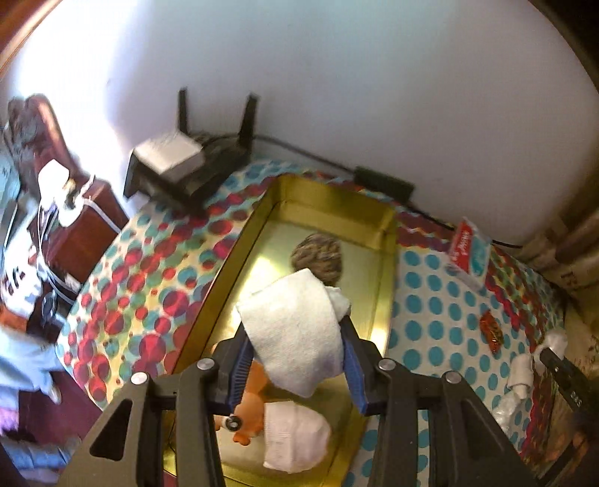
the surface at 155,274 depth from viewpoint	24.1 cm
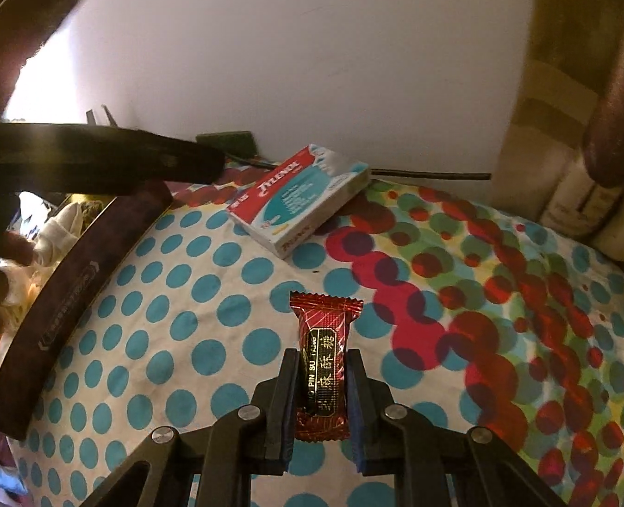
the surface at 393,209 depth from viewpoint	22.5 cm
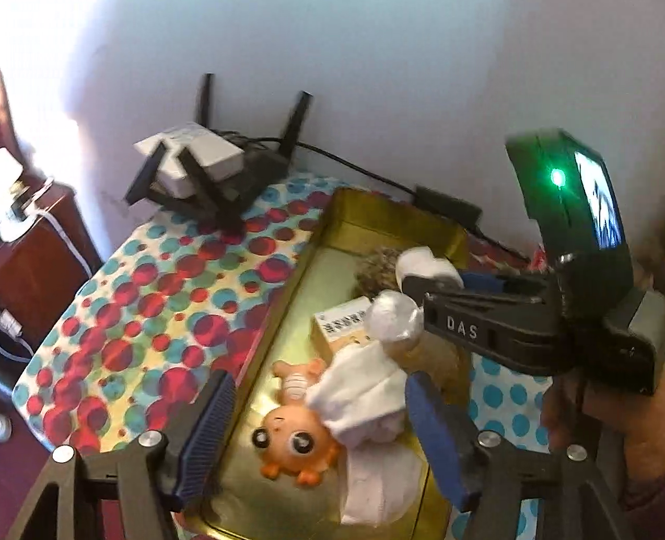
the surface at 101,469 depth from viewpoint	5.6 cm
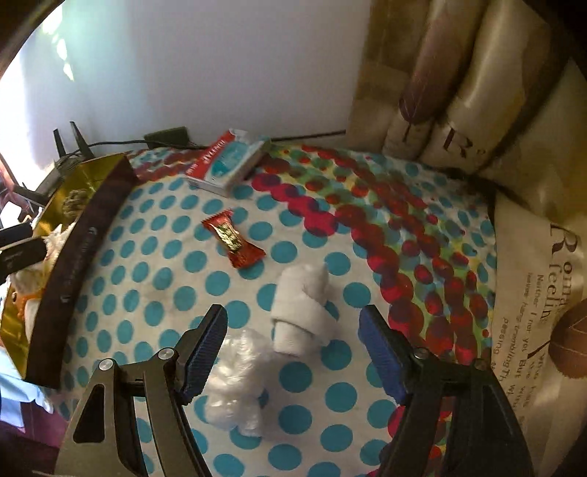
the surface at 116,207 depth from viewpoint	23.6 cm
